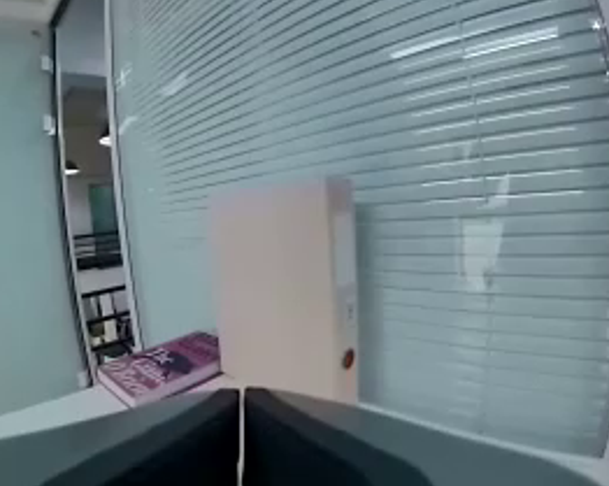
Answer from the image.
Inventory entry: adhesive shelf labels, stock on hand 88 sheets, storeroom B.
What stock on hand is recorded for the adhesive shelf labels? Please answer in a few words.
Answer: 88 sheets
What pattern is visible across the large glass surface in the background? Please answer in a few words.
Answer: Horizontal stripes
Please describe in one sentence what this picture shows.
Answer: A pale upright binder and a purple book rest on a white surface in front of a glass partition with blinds, with dark gripper fingers visible at the bottom edge.
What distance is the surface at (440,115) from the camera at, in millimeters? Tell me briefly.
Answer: About 414 millimetres from the camera.
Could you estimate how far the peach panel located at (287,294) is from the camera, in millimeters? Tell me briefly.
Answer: 486 millimetres, roughly.
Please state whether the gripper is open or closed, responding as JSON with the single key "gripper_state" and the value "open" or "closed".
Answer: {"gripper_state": "closed"}
